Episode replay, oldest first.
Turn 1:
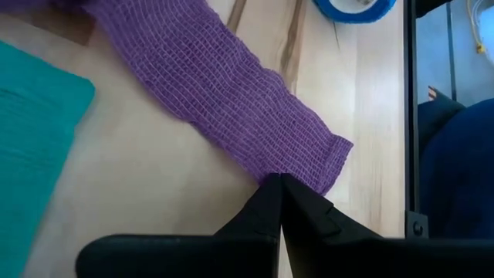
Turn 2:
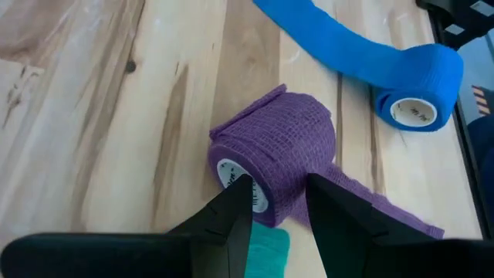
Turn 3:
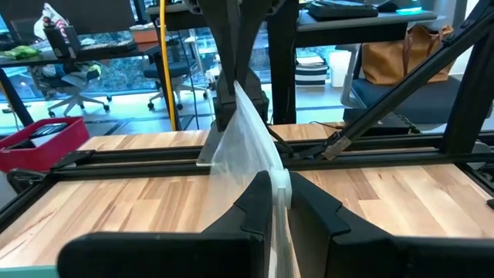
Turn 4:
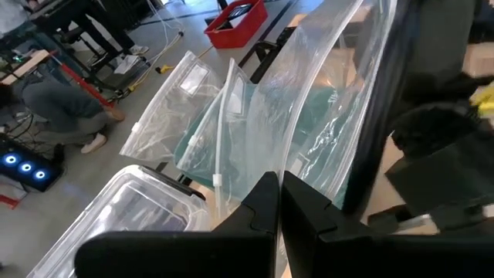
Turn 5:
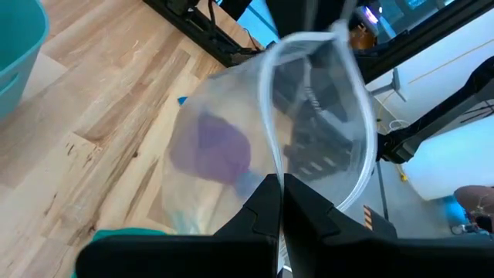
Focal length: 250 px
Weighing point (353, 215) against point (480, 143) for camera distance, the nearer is point (353, 215).
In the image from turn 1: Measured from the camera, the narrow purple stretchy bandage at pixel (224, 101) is 10.1 cm away.
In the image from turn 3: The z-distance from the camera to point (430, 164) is 42.7 cm.
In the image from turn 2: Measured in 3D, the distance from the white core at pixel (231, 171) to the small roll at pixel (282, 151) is 2.6 cm.
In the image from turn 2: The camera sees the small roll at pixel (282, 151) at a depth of 10.4 cm.
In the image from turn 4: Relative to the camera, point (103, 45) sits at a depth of 330.3 cm.
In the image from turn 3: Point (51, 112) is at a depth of 286.2 cm.
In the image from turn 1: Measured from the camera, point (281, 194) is 8.3 cm away.
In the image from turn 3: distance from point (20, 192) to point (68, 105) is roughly 306.0 cm
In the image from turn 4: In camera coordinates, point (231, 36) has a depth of 241.4 cm.
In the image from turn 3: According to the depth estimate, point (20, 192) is 46.2 cm from the camera.
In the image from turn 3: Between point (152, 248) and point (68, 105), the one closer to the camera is point (152, 248).
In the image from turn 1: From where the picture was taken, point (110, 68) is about 8.2 cm away.
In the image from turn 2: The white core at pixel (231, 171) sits 11.4 cm from the camera.
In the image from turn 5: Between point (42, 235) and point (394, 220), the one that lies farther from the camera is point (394, 220).
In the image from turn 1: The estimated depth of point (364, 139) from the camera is 14.3 cm.
